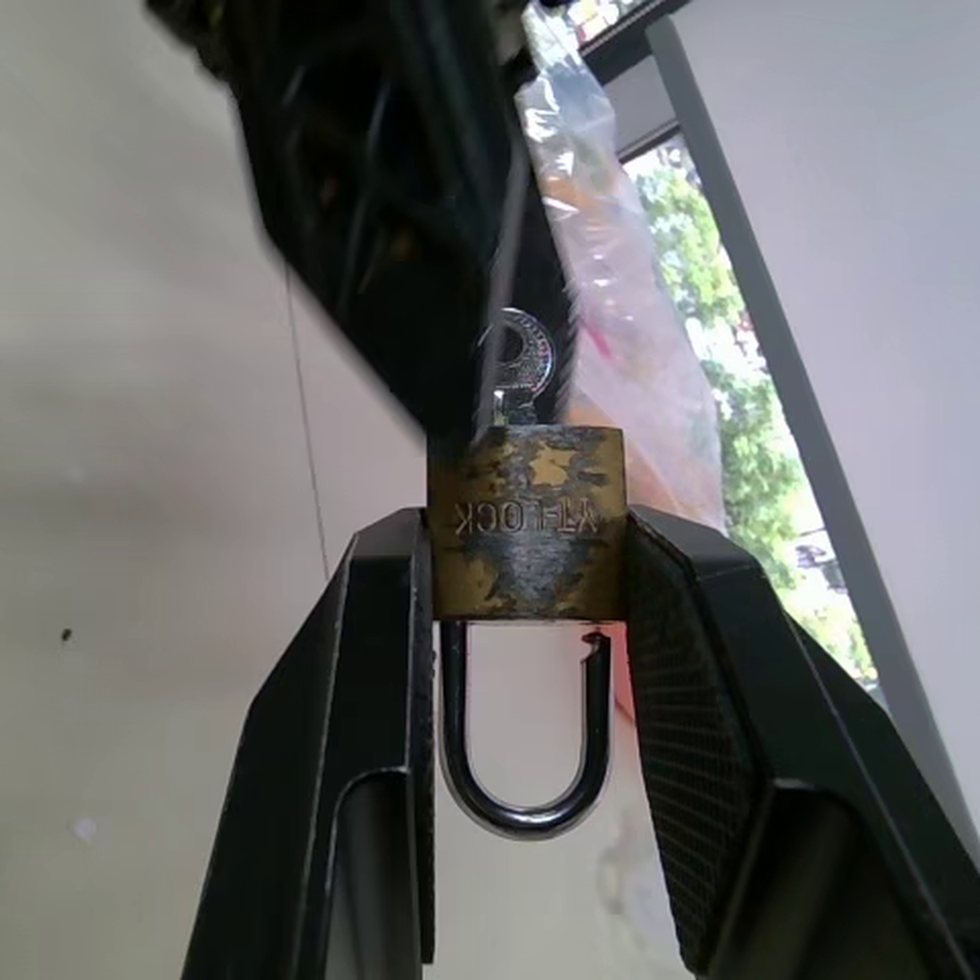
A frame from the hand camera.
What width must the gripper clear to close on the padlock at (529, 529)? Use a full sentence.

The physical width of the padlock at (529, 529) comes out to 2.3 cm.

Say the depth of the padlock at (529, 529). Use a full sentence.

In this image, the depth of the padlock at (529, 529) is roughly 9.5 cm.

